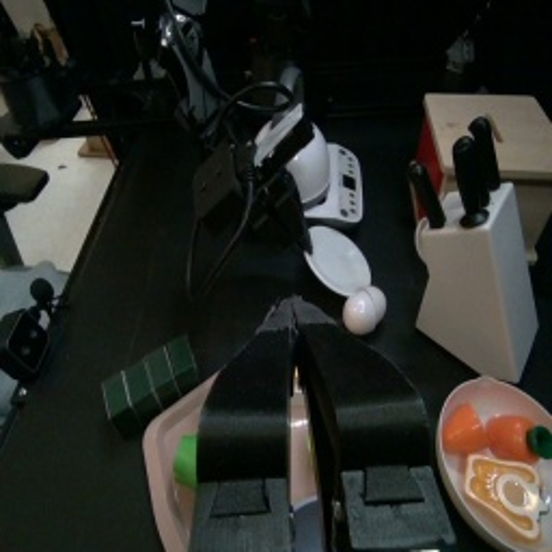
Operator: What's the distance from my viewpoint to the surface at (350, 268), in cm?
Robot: 47.3
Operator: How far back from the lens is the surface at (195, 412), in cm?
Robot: 37.6
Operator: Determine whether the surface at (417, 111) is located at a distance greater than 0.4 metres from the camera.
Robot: Yes
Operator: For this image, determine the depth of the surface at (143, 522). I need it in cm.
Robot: 32.6
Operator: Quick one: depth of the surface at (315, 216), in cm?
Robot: 51.1
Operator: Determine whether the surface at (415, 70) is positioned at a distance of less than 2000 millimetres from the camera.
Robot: Yes
